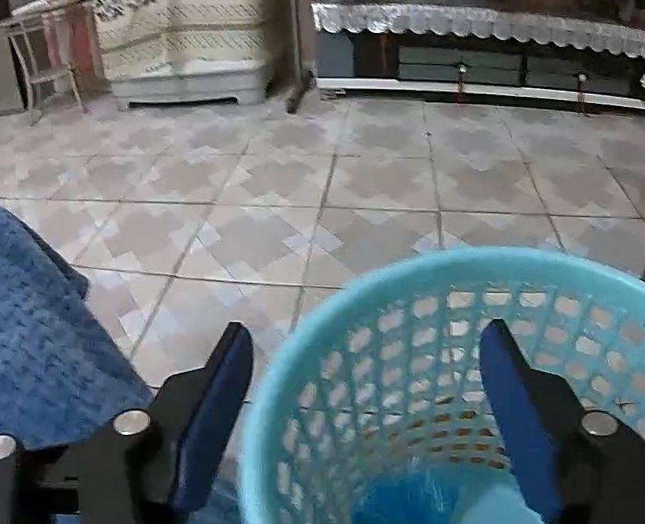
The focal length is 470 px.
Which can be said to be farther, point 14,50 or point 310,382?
point 14,50

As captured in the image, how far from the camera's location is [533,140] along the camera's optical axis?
4.980ft

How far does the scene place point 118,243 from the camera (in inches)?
45.54

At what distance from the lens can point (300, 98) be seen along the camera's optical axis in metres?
1.888

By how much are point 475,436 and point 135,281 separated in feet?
2.919

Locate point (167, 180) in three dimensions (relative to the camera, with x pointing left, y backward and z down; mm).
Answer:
(484, -1403, -244)

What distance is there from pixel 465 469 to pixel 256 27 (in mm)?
1729

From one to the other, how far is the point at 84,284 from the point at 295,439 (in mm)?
361

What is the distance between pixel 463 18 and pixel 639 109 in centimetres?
92.2

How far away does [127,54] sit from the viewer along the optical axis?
174.8 centimetres

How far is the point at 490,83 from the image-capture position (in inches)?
68.08

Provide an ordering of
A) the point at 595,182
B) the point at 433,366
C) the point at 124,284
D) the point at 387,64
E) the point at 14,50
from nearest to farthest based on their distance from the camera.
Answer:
the point at 433,366 → the point at 124,284 → the point at 595,182 → the point at 387,64 → the point at 14,50

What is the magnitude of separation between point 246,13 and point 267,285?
1175 millimetres

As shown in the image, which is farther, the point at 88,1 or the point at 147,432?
the point at 88,1

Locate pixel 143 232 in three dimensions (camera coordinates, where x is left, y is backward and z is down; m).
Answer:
(0.472, -1.188, -0.070)

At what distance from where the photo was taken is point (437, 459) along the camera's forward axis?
35.8 cm

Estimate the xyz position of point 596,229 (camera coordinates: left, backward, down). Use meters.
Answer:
(-0.715, -1.094, -0.073)

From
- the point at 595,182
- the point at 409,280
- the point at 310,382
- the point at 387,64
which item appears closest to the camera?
the point at 310,382

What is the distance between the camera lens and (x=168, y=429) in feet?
0.248

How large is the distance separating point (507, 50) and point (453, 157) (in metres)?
0.642

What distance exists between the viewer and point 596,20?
4.907 ft

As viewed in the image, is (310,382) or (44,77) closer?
(310,382)

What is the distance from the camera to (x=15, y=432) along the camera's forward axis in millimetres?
182
